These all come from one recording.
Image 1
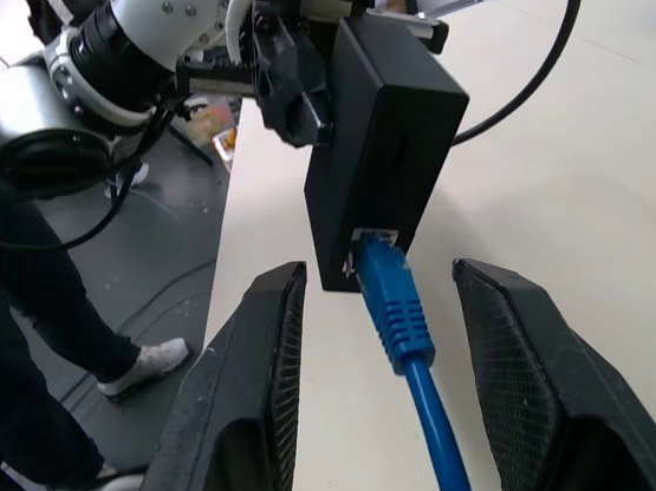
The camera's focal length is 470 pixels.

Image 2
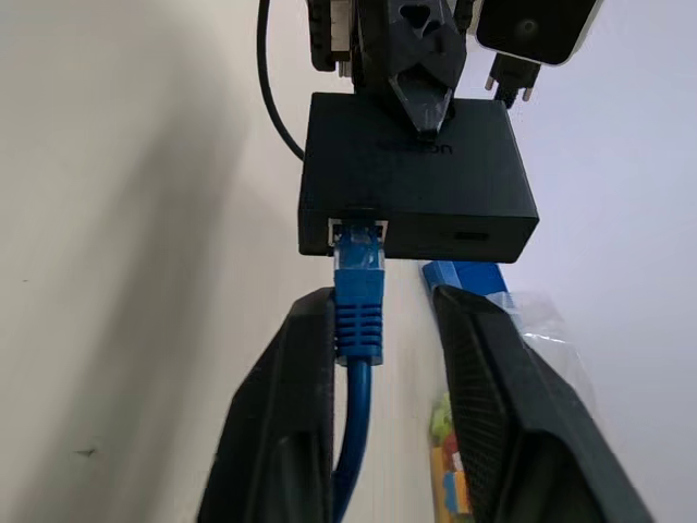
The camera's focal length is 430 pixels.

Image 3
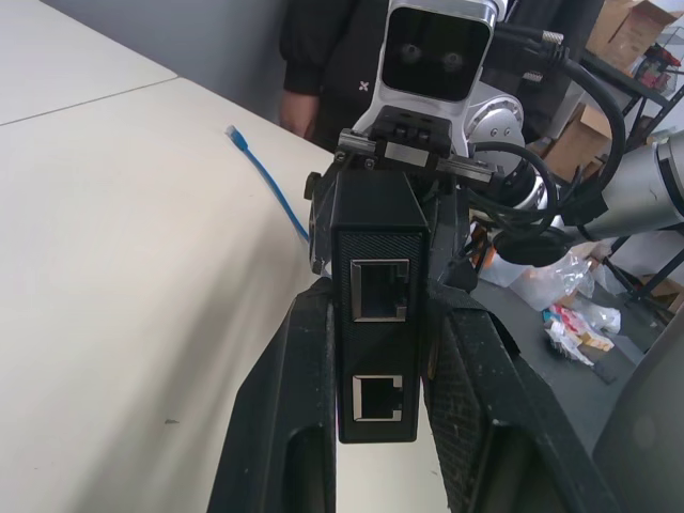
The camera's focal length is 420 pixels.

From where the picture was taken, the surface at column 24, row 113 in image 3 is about 35.4 cm away.
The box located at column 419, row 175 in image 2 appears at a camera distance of 11.1 cm.
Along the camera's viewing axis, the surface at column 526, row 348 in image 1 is 6.6 cm out.
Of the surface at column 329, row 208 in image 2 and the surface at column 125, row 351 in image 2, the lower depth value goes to the surface at column 329, row 208 in image 2.
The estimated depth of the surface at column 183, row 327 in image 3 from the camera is 26.1 cm.
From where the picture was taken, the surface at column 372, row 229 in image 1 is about 12.3 cm away.
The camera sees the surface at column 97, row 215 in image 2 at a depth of 13.5 cm.
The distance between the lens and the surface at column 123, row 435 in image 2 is 11.5 cm.
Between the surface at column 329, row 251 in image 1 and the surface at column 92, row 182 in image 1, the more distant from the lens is the surface at column 92, row 182 in image 1.
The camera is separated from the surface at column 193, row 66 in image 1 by 17.9 cm.
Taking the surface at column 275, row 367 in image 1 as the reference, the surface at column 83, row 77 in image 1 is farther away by 18.1 cm.
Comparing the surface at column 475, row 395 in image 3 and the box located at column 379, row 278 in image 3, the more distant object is the box located at column 379, row 278 in image 3.
